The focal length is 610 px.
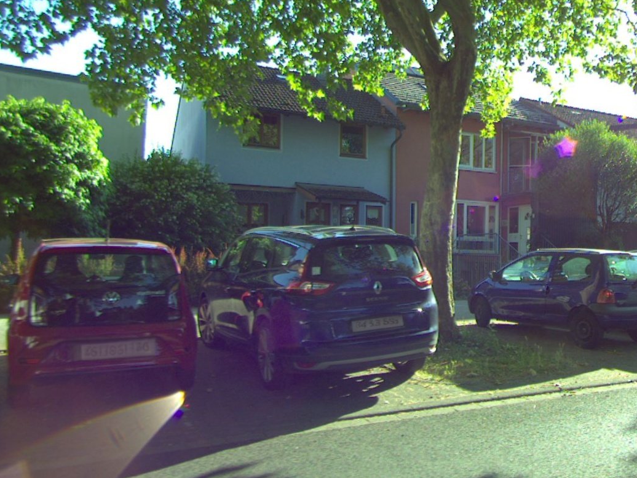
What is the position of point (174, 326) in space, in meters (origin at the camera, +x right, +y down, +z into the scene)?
(-1.34, 0.80, 5.97)

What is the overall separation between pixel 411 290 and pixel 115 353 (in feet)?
9.15

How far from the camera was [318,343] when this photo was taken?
18.9 feet

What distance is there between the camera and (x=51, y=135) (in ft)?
47.7

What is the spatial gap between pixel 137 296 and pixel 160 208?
1170 centimetres

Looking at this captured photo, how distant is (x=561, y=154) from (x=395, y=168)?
6.20 m

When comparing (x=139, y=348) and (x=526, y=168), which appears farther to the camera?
(x=526, y=168)

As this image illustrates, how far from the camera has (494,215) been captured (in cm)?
2440

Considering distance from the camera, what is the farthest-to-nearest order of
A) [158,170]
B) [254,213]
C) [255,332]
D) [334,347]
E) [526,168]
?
[526,168] > [254,213] > [158,170] > [255,332] > [334,347]

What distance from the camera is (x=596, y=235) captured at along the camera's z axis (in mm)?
21578

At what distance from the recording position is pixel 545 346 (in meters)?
8.42

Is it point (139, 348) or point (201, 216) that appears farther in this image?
point (201, 216)

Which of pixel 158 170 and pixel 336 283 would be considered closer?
pixel 336 283

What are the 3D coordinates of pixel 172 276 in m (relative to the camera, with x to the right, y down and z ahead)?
(-1.39, 0.35, 6.15)

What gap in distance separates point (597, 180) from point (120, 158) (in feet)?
50.5

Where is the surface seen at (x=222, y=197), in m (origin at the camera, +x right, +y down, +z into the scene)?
(-2.84, -1.19, 19.10)

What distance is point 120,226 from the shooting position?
57.8ft

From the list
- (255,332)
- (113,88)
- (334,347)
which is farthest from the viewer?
(113,88)

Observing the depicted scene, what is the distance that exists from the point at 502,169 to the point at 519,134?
1719mm

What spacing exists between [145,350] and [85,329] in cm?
55

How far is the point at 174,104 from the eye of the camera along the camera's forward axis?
26812 millimetres

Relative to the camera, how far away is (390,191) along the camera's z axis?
22982 mm

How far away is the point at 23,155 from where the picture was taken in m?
14.1
